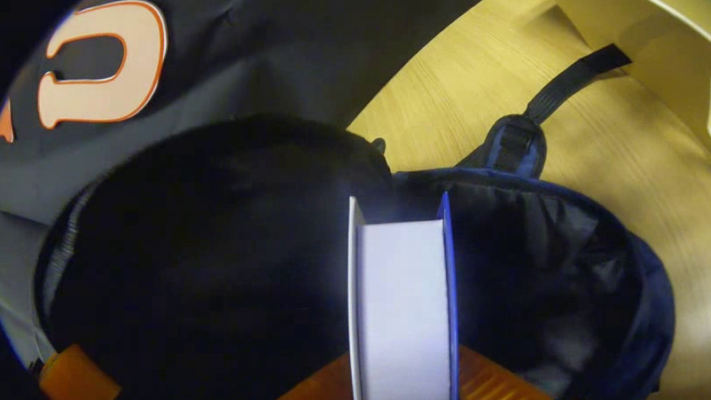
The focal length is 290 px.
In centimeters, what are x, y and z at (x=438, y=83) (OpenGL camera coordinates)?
(11.8, 20.3, -38.4)

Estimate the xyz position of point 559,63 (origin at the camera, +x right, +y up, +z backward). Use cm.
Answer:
(21.4, 18.2, -21.7)

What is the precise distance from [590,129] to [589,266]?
0.462 feet

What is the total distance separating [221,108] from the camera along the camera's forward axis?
41.8 cm

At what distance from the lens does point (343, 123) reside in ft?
1.875

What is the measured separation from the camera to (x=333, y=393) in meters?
0.086

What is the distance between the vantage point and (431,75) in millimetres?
400

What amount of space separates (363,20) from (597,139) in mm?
363

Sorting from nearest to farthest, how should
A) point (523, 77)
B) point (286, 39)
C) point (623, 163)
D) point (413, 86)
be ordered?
1. point (623, 163)
2. point (523, 77)
3. point (286, 39)
4. point (413, 86)

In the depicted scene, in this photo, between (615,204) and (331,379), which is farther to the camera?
(615,204)

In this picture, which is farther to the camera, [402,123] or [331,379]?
[402,123]

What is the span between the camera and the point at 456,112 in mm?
343

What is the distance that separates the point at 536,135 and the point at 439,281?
0.704 ft

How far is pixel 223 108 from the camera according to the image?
0.421 metres

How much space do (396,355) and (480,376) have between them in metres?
0.039

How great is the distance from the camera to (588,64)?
17.9cm

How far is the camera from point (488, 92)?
0.992ft

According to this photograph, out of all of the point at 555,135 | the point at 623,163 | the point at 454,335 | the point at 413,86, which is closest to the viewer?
the point at 454,335

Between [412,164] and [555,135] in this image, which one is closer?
[555,135]

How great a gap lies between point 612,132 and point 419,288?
23.1 centimetres

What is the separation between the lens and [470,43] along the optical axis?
341 millimetres

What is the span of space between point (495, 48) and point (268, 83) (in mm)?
342

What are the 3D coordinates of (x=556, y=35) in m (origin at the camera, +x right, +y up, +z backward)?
(0.226, 0.238, -0.221)
